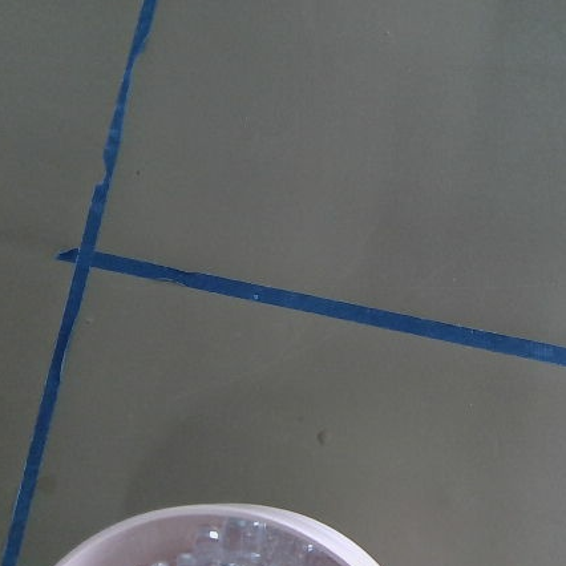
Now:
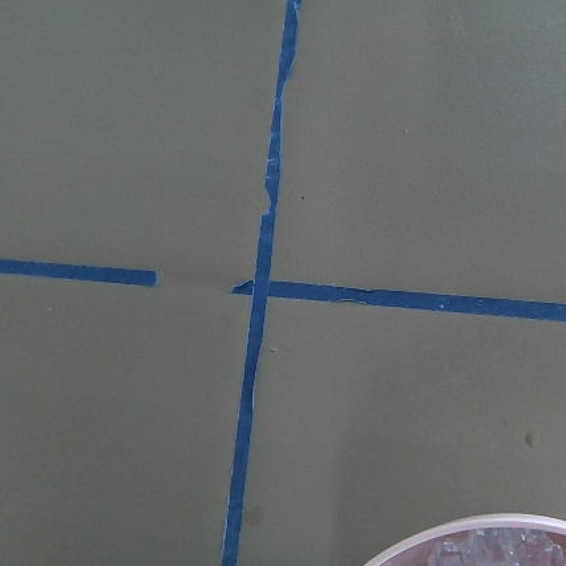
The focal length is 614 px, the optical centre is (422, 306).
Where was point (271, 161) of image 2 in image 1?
[112, 132]
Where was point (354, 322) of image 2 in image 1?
[170, 302]
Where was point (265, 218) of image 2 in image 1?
[98, 188]
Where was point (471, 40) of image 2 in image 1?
[319, 39]
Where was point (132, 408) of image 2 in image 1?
out of view
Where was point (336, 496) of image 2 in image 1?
[130, 472]
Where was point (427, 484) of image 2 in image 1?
[218, 470]
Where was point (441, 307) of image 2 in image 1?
[256, 297]
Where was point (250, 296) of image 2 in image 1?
[73, 265]
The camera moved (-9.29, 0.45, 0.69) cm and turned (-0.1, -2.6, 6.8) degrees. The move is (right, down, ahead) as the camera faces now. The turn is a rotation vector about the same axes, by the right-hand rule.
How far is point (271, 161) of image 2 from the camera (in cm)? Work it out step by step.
Match in image 1: (112, 132)
Lens distortion: small
Corrected for the turn = (112, 132) rotated by (0.1, 2.6, -6.8) degrees = (128, 170)
Shift in x = 128 − 271 = -143 px
Pixels from centre = 128 − 422 = -294 px
Depth = (focal length × move right − pixels from centre × move ahead) / shift = (614 × (-9.29) − (-294) × 0.69) / (-143) = (-5704.06 − (-202.86)) / (-143) = -5501.2 / (-143) = 38.5 cm
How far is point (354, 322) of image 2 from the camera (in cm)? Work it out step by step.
Match in image 1: (170, 302)
Lens distortion: small
Corrected for the turn = (170, 302) rotated by (0.1, 2.6, -6.8) degrees = (203, 329)
Shift in x = 203 − 354 = -151 px
Pixels from centre = 203 − 422 = -219 px
Depth = (focal length × move right − pixels from centre × move ahead) / shift = (614 × (-9.29) − (-219) × 0.69) / (-151) = (-5704.06 − (-151.11)) / (-151) = -5552.95 / (-151) = 36.8 cm
